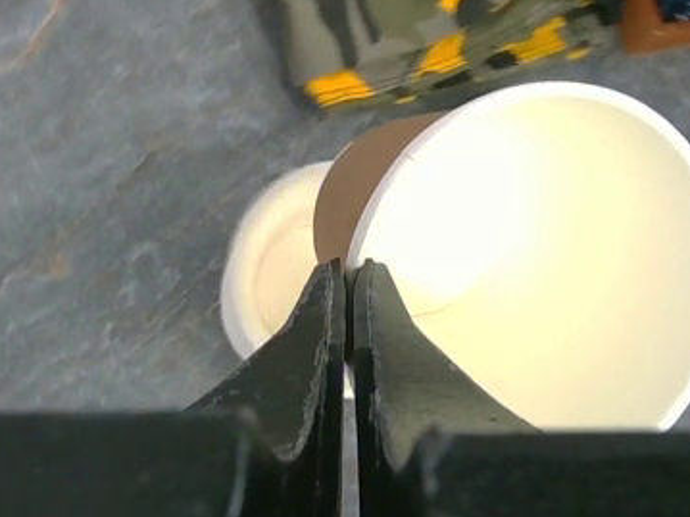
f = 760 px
Input: Could you estimate how far the spot at (x=120, y=75) is from the camera?
1. 88.1 cm
2. 54.4 cm
Output: 2
Input: Could you estimate how far the cup at (x=552, y=248) is from the camera?
1. 30.5 cm
2. 20.5 cm
Output: 2
Input: Could you estimate how far the spot at (x=277, y=106) is from the camera?
1. 129.1 cm
2. 56.1 cm
3. 85.1 cm
4. 36.9 cm
Output: 2
Input: Could you estimate how far the spot at (x=631, y=260) is from the camera?
1. 10.3 cm
2. 18.4 cm
3. 5.8 cm
Output: 2
Input: Could you estimate how far the spot at (x=571, y=245) is from the camera?
1. 12.1 cm
2. 19.9 cm
Output: 2
Input: Could you estimate how far the spot at (x=391, y=410) is from the camera?
1. 7.9 cm
2. 22.9 cm
3. 13.4 cm
Output: 1
Input: what is distance of the spot at (x=258, y=479) to the camera
1. 4.1 cm
2. 1.7 cm
3. 6.3 cm
4. 2.7 cm
Output: 1
Input: Depth to the spot at (x=585, y=306), please.
1. 19.5 cm
2. 13.3 cm
Output: 1
